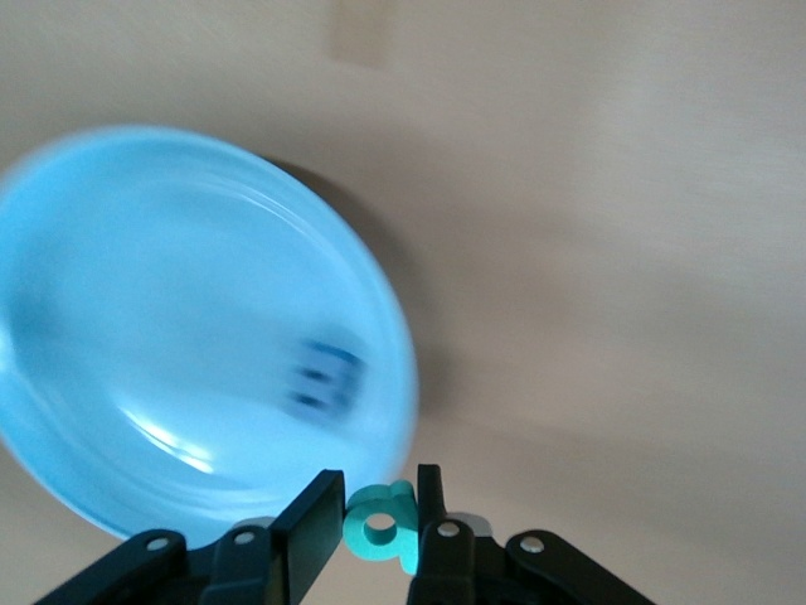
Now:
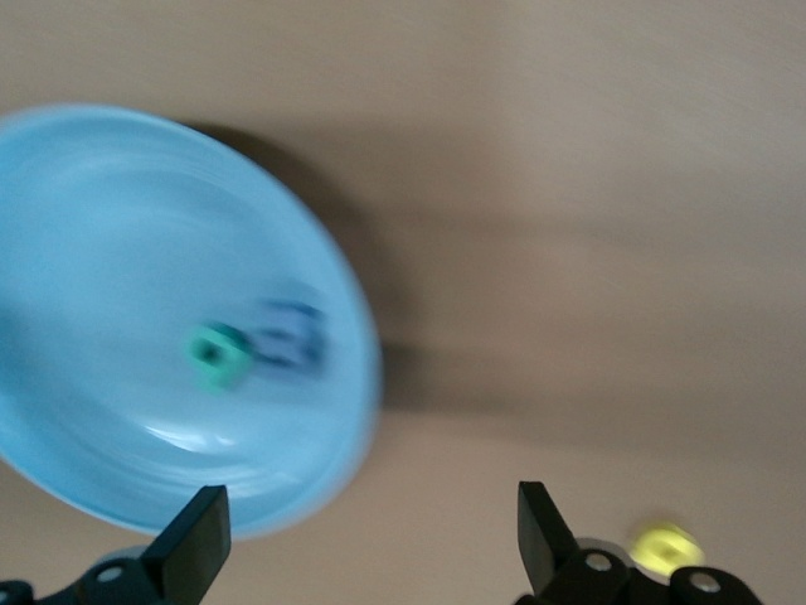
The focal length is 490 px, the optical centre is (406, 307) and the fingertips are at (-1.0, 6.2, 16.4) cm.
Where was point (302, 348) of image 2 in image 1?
[336, 392]
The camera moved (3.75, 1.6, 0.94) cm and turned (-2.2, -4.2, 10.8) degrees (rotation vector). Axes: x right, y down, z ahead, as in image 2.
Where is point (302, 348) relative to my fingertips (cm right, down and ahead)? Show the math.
In image 1: (336, 392)
Lens distortion: small
Corrected for the turn = (336, 392) rotated by (2.2, 4.2, -10.8) degrees = (388, 380)
Disparity in x = 388 - 302 = 86 px
Pixels from centre = 388 - 406 = -18 px
Depth = (focal length * move right - pixels from centre * move ahead) / disparity = (490 * 3.75 - (-18) * 0.94) / 86 = (1837.5 - (-16.92)) / 86 = 1854.42 / 86 = 21.6 cm
Right of the camera = (x - centre x) * depth / focal length = (302 - 406) * 21.6 / 490 = -4.6 cm
Down from the camera = (y - centre y) * depth / focal length = (348 - 307) * 21.6 / 490 = 1.8 cm
Offset = (right, down, depth) - fingertips = (-4.6, 1.8, 21.6) - (-1.0, 6.2, 16.4) = (-3.6, -4.4, 5.2) cm
Between the fingers? no
